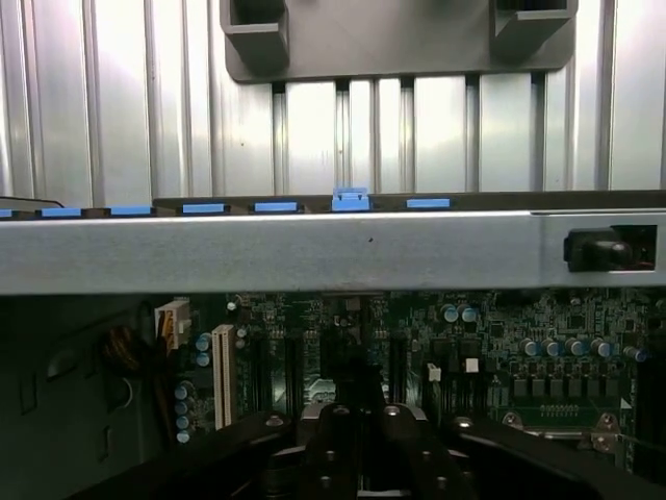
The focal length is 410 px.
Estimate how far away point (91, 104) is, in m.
0.260
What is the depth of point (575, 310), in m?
0.236
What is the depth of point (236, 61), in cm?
25.1
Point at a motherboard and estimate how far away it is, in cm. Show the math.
Position in the image: (539, 361)
Edges: (178, 351), (635, 379)
Apparent size = √((635 − 178)² + (379 − 351)²) = 458 px
Real size ≈ 27.1 cm
Distance from the camera = focal length × real size ÷ apparent size = 410 × 27.1 ÷ 458 = 24.3 cm
